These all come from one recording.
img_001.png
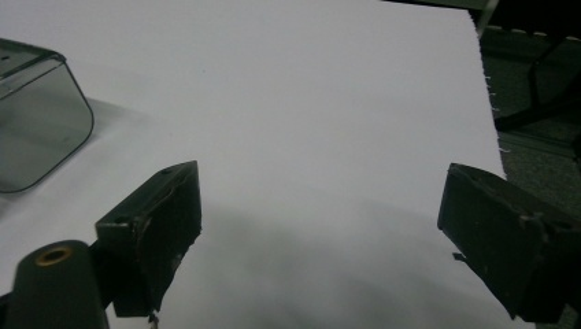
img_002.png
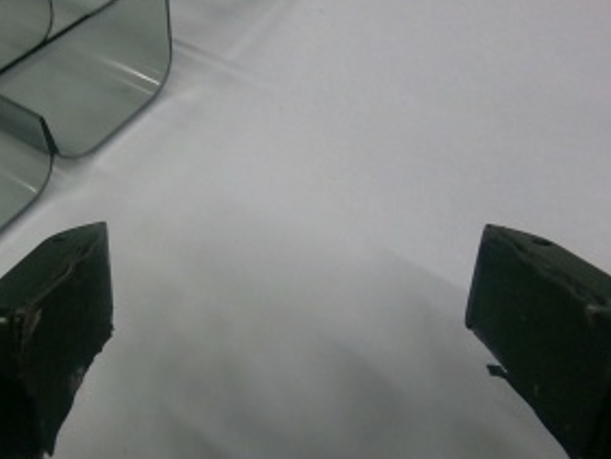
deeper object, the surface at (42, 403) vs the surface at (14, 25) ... The surface at (14, 25).
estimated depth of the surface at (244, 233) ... 143 mm.
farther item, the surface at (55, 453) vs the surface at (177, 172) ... The surface at (177, 172).
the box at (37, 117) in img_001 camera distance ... 143 mm.
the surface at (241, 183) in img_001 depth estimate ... 157 mm.
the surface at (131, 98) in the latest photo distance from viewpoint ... 167 mm.
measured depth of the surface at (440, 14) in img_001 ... 326 mm.
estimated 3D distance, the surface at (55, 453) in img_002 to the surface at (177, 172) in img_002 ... 89 mm.
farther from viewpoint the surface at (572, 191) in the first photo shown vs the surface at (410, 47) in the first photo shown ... The surface at (572, 191) in the first photo shown.
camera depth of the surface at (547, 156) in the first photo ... 1076 mm.
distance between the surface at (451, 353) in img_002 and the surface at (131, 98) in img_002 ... 135 mm.
